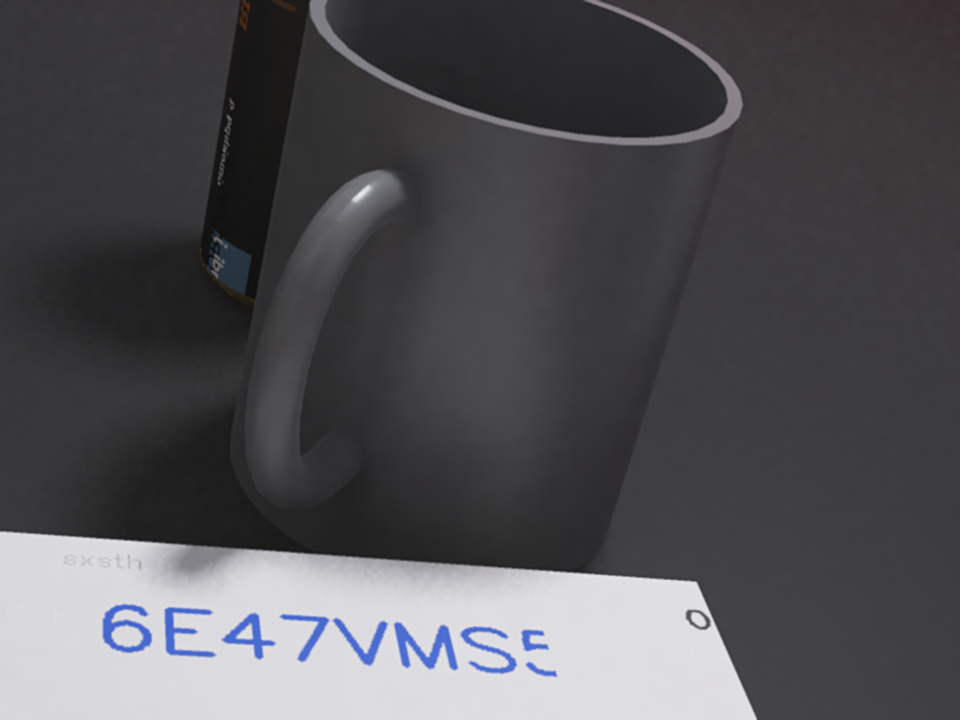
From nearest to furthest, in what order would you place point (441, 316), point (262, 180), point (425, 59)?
point (441, 316) < point (425, 59) < point (262, 180)

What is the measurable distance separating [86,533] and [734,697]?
135mm

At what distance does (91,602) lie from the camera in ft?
1.00

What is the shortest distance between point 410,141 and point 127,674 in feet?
0.35

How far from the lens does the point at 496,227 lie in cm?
33.0

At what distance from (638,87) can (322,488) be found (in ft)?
0.39

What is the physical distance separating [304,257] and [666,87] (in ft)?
0.37

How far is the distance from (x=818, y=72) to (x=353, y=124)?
435 mm

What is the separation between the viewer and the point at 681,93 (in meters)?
0.38

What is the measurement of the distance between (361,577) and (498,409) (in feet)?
0.15

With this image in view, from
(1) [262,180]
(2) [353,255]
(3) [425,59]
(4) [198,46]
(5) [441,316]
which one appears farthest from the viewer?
(4) [198,46]

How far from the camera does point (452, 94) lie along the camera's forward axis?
0.41m

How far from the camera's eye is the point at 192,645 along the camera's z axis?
30.1 cm

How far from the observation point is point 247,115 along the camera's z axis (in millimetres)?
433

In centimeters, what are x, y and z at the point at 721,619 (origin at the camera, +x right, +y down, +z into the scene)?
(5.2, 5.6, 38.5)

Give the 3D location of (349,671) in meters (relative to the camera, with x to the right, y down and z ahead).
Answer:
(-0.022, 0.053, 0.304)

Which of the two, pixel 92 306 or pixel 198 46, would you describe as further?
pixel 198 46

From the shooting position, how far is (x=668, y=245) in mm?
347

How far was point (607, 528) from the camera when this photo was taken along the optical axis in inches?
15.67

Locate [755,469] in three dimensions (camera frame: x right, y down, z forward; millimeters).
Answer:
(69, 27, 443)

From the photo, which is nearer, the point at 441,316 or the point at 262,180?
the point at 441,316

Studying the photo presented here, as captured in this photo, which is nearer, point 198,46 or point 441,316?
point 441,316

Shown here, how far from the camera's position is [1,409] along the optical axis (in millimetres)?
393
